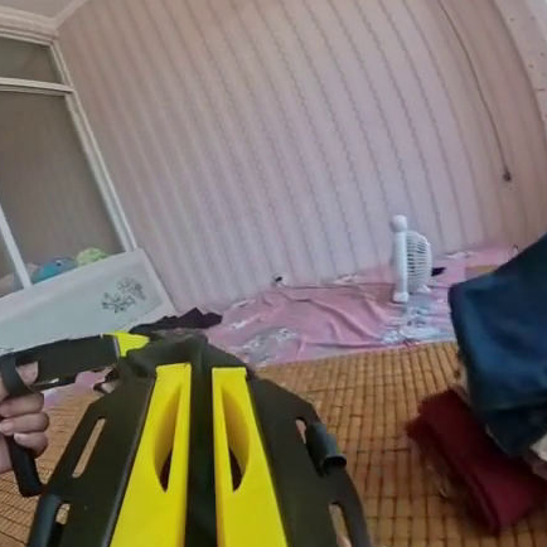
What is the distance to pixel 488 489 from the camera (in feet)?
1.271

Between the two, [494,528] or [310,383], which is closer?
[494,528]

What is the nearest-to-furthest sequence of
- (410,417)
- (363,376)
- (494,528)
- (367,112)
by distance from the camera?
1. (494,528)
2. (410,417)
3. (363,376)
4. (367,112)

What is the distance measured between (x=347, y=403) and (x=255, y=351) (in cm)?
58.2

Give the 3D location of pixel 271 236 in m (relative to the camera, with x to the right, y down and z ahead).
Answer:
(-0.009, -0.234, 2.258)

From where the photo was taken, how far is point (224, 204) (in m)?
2.280

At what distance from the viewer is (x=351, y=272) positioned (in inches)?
85.41

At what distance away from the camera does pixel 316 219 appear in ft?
7.090

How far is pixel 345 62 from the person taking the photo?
1861 millimetres

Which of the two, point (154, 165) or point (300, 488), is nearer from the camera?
point (300, 488)

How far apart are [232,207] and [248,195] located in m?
0.132

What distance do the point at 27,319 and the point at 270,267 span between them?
1.476m

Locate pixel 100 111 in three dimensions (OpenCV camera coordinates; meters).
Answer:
(-1.169, -1.241, 2.290)

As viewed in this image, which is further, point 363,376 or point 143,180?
point 143,180

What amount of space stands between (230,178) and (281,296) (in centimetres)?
81.8

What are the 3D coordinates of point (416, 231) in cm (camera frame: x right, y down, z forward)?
(82.0, -26.6, 201.2)

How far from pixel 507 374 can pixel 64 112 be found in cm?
286.5

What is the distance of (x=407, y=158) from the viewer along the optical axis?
1935mm

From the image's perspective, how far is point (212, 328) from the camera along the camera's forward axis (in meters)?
1.804

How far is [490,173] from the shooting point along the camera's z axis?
182.4 centimetres

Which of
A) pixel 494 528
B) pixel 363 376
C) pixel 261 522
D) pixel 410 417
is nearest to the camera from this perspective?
pixel 261 522

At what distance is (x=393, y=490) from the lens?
0.501 metres

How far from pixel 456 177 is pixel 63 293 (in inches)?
88.77
